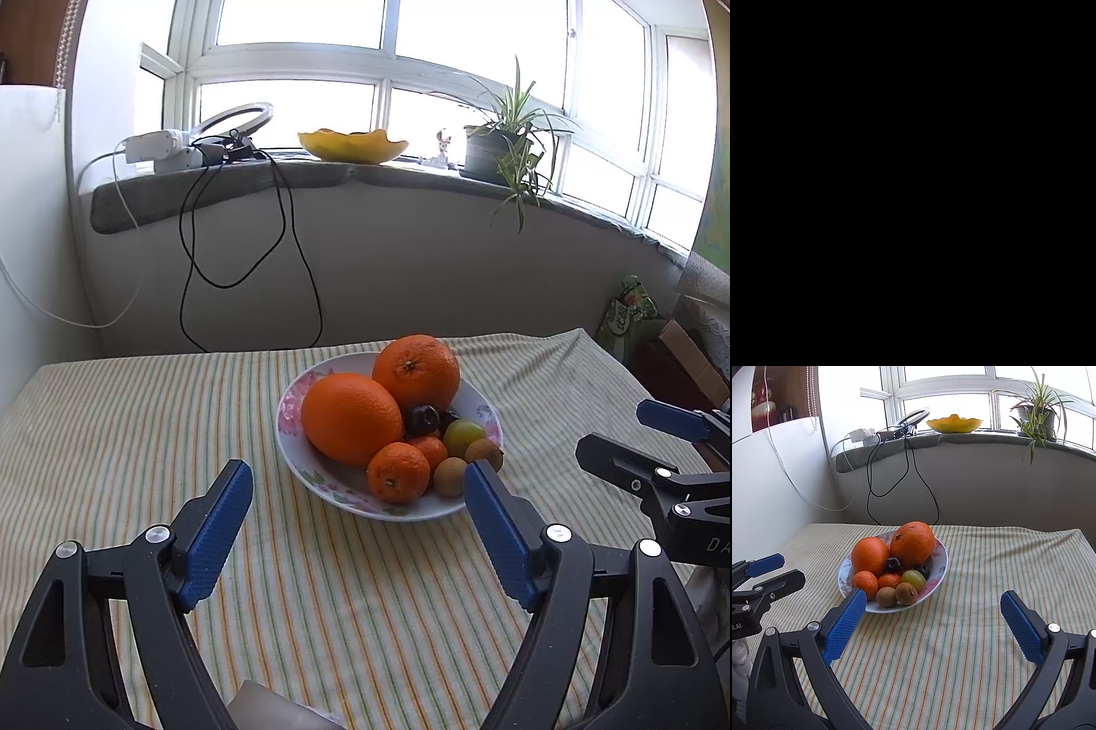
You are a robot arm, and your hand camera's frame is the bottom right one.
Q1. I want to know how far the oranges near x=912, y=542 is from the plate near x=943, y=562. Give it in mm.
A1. ~54 mm

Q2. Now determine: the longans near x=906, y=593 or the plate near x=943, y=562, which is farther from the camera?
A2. the plate

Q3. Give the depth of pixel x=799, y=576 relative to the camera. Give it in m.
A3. ~0.132 m

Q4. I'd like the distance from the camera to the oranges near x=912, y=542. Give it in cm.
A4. ~23.6 cm

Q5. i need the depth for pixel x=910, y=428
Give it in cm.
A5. ~60.5 cm

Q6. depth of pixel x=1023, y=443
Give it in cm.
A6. ~34.4 cm

